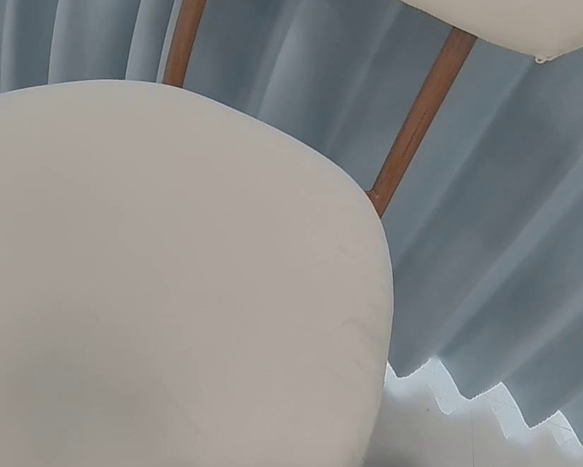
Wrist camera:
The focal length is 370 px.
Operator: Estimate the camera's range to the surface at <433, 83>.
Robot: Roughly 35.6 cm from the viewpoint.
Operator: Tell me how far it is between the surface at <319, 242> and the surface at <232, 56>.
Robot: Close to 39.3 cm.
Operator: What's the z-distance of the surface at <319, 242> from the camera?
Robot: 25.7 cm from the camera.
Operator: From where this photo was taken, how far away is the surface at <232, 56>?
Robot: The depth is 52.8 cm.
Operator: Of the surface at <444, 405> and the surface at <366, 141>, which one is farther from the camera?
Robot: My answer is the surface at <444, 405>.
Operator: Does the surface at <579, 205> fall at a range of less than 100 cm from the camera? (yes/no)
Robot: Yes
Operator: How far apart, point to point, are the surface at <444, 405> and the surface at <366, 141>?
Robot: approx 57.5 cm
